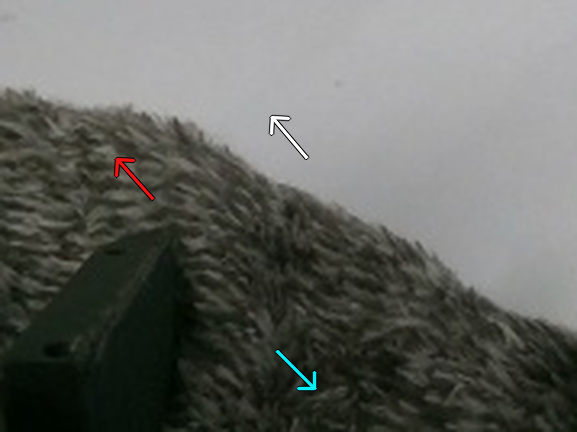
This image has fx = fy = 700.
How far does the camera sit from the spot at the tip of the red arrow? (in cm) 11.0
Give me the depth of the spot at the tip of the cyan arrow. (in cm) 10.1
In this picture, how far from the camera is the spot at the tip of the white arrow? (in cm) 15.5
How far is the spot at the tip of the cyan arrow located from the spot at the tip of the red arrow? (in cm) 4.6
